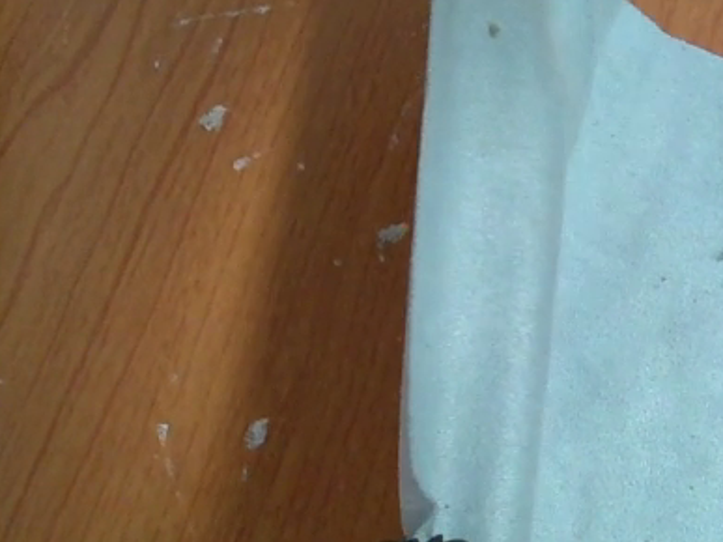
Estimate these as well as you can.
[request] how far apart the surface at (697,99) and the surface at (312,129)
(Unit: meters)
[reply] About 0.084 metres.
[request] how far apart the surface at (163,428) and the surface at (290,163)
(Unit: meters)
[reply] About 0.060 metres.
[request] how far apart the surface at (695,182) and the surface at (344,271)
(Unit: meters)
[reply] About 0.076 metres.
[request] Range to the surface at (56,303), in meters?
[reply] I'd estimate 0.152 metres.
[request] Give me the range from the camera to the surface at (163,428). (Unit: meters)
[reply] Approximately 0.143 metres.
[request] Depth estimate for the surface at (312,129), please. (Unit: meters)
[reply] I'd estimate 0.160 metres.
